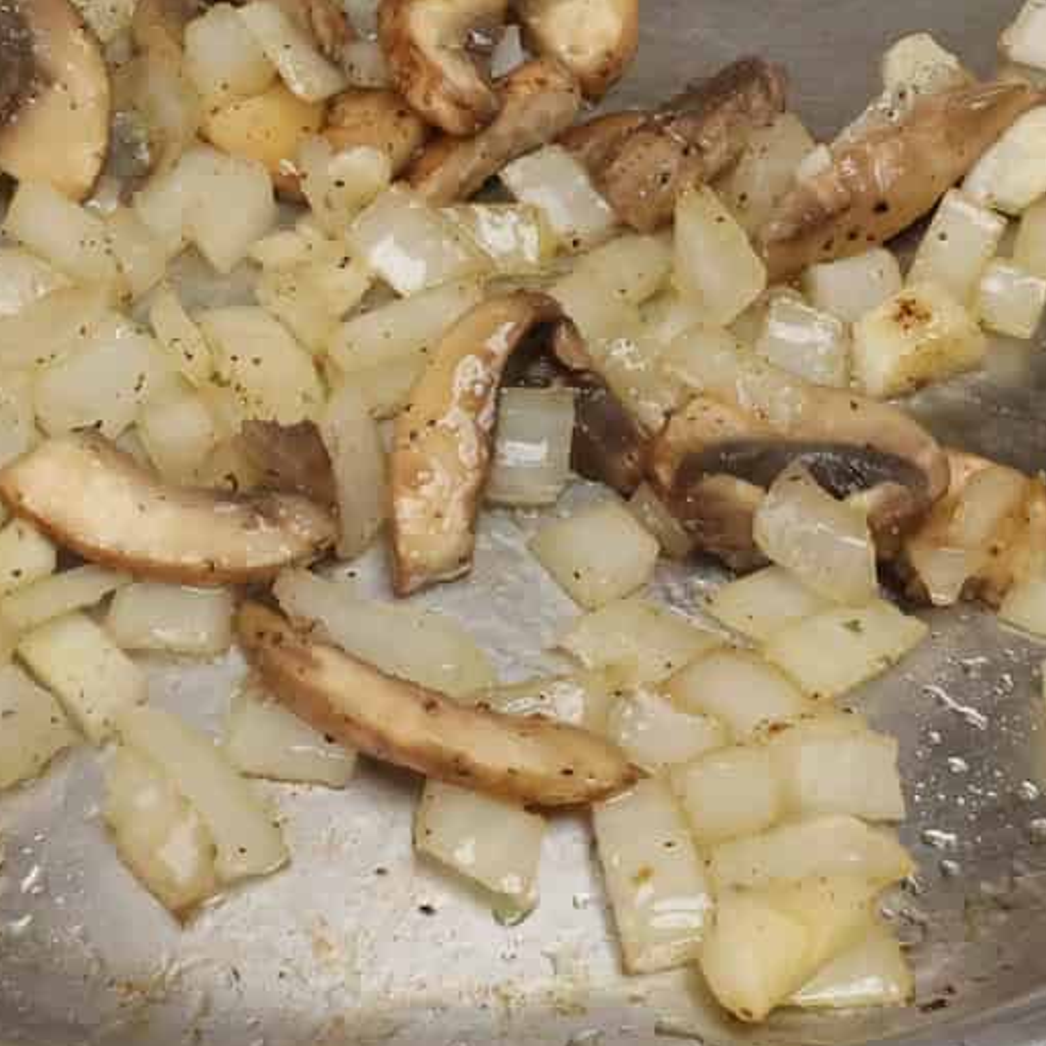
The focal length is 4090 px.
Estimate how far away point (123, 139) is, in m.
0.54
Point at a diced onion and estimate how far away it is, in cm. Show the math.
Location: (390, 633)
Edges: (274, 584), (494, 682)
Size in the image = √((494 - 274)² + (682 - 584)²) = 241 px
True size ≈ 2.9 cm
Distance = focal length × true size / size in the image = 4090 × 2.9 / 241 = 49.2 cm
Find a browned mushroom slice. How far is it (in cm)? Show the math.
Location: (429, 720)
Edges: (243, 647), (629, 783)
Size in the image = √((629 - 243)² + (783 - 647)²) = 409 px
True size ≈ 4.7 cm
Distance = focal length × true size / size in the image = 4090 × 4.7 / 409 = 47.0 cm
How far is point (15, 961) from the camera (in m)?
0.46
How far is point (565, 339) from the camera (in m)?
0.50
